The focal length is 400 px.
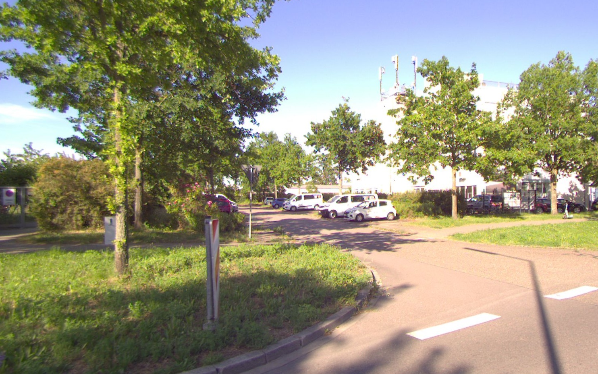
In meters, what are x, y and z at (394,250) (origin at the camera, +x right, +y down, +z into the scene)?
(2.86, 1.81, 11.60)

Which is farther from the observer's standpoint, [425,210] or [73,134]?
[425,210]

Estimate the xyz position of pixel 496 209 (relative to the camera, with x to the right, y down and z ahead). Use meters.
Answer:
(16.57, 1.80, 32.09)

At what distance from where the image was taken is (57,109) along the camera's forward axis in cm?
1685

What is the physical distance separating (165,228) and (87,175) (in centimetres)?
362

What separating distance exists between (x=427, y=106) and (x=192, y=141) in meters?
14.7

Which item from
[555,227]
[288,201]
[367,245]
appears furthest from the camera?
[288,201]

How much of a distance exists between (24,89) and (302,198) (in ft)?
120

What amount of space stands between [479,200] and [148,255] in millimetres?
27872

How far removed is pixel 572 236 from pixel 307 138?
25.4 m

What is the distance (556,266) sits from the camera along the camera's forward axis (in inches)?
330

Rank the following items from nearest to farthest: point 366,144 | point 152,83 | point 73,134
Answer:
point 152,83 → point 73,134 → point 366,144

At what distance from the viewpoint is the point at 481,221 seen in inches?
865

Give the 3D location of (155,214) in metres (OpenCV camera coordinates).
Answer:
(-6.98, 1.31, 20.03)

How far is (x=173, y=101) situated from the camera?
1222 cm

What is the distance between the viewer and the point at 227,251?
376 inches

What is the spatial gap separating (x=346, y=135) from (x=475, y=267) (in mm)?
26288

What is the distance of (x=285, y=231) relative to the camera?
19.2 m

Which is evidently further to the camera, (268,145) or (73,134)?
(268,145)

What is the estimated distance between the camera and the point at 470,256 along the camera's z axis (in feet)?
32.8

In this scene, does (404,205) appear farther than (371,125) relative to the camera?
No

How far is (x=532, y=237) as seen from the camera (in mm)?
14051

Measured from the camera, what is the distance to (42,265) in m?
7.77
